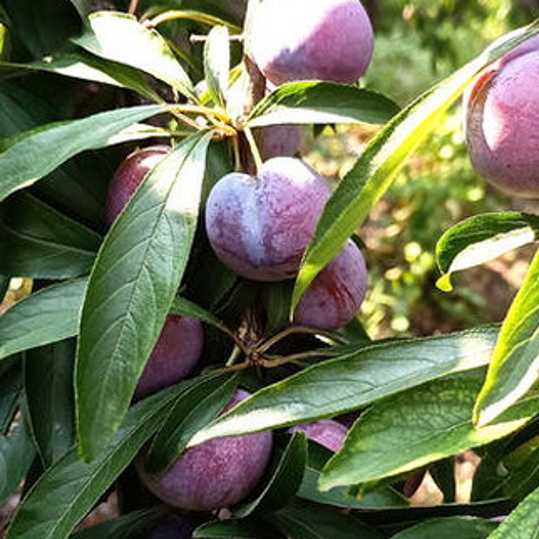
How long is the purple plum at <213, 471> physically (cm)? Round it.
4 cm

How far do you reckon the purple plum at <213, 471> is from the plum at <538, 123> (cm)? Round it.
16 cm

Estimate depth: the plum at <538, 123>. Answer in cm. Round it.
47 cm

